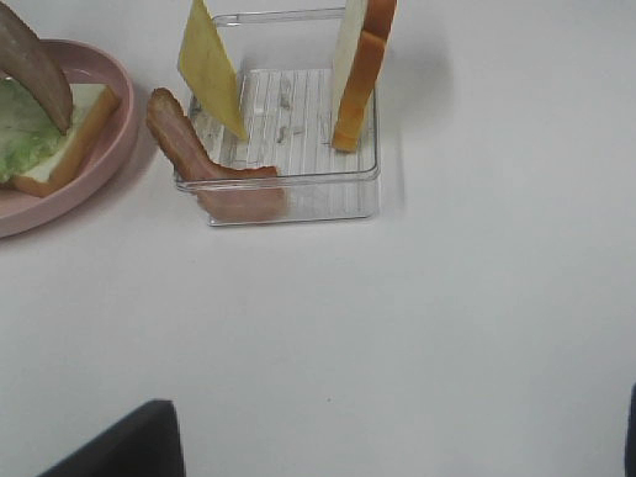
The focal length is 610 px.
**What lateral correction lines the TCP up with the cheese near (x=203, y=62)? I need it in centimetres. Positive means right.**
-13.2

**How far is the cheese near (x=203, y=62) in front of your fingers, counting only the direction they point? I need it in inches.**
15.1

